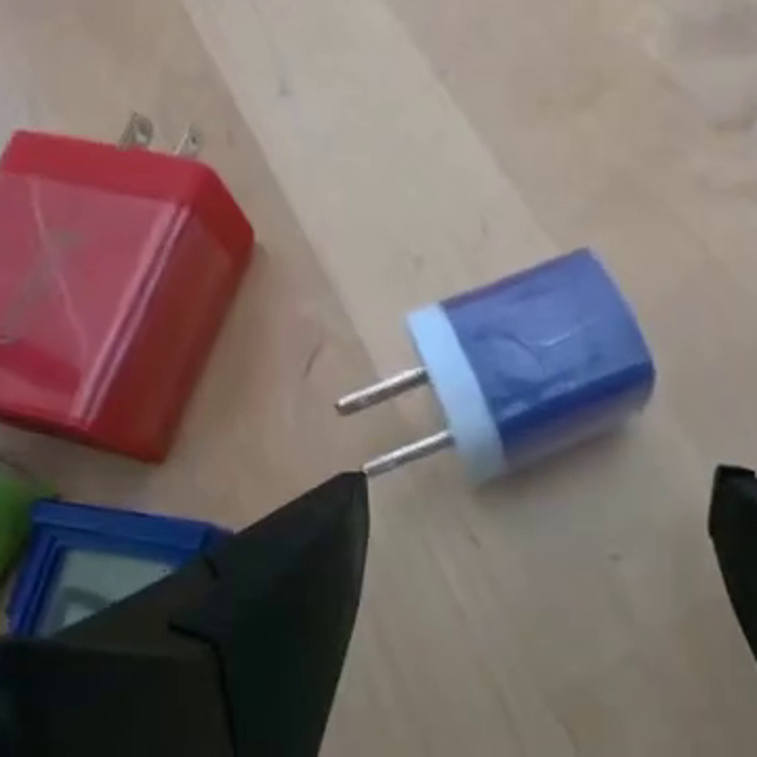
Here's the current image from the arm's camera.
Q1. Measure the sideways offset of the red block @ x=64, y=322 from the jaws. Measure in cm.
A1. 8.3 cm to the left

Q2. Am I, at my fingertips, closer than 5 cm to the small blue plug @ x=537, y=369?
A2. yes

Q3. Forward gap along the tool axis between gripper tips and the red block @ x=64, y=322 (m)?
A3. approximately 0.020 m

